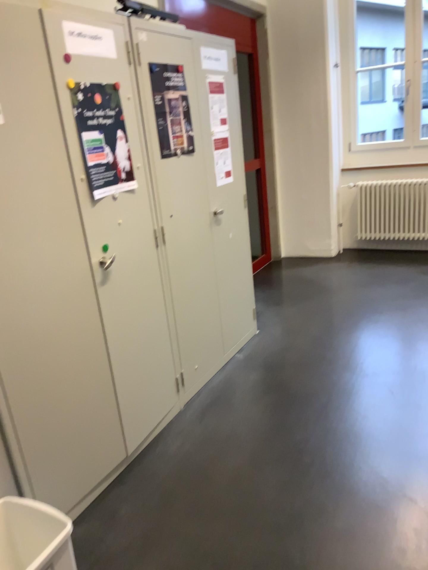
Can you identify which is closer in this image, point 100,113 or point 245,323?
point 100,113

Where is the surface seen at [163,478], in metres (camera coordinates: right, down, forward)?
(-0.22, 0.86, 2.04)

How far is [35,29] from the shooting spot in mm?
1562

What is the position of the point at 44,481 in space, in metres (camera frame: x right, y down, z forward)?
(-0.62, 0.74, 1.74)

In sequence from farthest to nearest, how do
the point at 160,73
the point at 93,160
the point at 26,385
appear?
the point at 160,73 → the point at 93,160 → the point at 26,385

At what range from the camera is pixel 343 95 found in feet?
15.2

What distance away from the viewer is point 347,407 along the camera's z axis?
240 centimetres

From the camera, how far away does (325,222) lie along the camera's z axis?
494 centimetres

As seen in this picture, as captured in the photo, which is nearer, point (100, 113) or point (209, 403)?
point (100, 113)

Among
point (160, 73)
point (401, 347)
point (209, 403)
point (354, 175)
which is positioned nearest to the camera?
point (160, 73)

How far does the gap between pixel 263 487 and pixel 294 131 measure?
3736 mm

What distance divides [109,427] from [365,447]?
1122 millimetres

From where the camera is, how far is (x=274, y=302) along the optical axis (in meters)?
3.92

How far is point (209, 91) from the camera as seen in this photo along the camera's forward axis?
8.59 ft

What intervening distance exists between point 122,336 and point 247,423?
2.60 ft

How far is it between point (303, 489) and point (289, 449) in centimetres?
25

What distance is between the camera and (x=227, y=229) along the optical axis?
291 cm

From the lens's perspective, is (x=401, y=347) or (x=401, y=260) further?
(x=401, y=260)

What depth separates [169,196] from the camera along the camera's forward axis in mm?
2355

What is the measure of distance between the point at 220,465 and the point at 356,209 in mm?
3479

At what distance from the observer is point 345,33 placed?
456 cm

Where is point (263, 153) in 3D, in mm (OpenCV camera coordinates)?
(501, -1256, 4750)

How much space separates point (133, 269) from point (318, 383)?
49.6 inches
